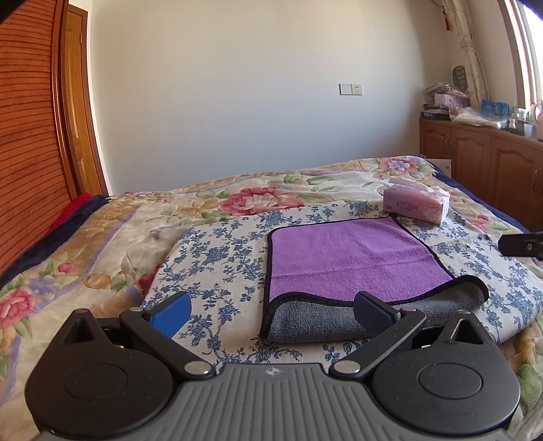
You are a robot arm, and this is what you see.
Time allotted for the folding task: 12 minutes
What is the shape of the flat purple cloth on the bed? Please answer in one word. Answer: Rectangular
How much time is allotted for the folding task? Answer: The folding task is allotted 12 minutes.
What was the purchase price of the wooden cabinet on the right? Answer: The price of the cabinet cannot be determined from the photo.
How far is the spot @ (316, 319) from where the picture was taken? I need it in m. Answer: 0.263 m
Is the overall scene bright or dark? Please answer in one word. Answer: Bright
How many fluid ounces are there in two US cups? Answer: 16 fluid ounces
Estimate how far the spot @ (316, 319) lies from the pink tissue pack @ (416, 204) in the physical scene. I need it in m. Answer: 0.405 m
